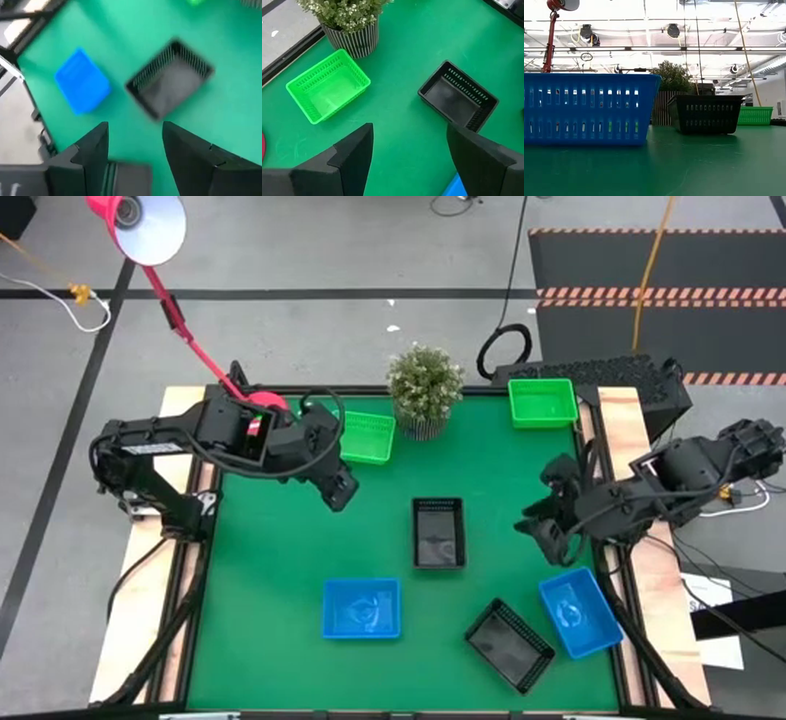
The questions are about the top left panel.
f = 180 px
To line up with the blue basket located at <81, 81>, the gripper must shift left.
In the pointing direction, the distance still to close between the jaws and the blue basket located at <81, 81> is 418 mm.
